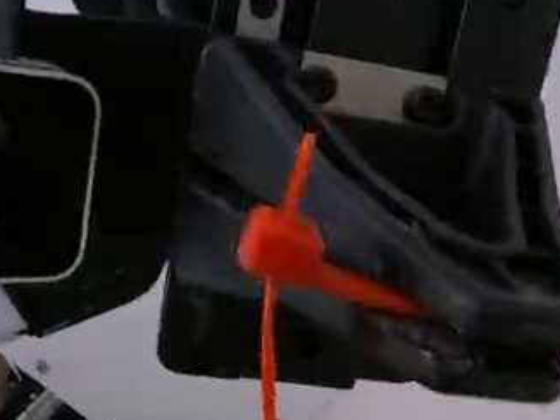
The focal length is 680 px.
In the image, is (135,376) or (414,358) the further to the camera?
(135,376)

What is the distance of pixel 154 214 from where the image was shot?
0.510ft

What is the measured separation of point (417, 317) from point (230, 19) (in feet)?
0.283

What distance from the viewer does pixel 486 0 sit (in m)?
0.130

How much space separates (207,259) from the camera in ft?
0.416

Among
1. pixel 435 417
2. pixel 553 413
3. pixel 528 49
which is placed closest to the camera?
pixel 528 49

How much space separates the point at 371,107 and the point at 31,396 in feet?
6.070

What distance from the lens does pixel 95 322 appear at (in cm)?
79.8

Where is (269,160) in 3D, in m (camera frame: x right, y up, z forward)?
(-0.002, 0.007, 0.104)

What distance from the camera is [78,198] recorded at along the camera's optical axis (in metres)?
0.131

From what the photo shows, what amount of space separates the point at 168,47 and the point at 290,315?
0.065 metres

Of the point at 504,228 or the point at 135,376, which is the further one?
the point at 135,376

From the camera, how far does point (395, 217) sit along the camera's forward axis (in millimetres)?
85

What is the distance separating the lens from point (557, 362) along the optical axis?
0.234 feet

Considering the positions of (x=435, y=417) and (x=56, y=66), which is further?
(x=435, y=417)

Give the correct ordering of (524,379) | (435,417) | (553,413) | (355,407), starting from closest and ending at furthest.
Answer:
(524,379)
(553,413)
(435,417)
(355,407)

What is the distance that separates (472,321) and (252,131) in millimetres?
54

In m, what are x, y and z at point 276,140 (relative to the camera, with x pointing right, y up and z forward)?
(-0.001, 0.010, 0.103)

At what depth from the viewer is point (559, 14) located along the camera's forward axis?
0.132 m

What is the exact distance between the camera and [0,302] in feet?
0.770

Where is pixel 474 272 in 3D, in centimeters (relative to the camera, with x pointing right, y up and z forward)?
(2.2, -0.7, 7.6)

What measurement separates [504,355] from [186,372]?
91 mm

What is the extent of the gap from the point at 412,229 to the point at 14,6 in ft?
0.290
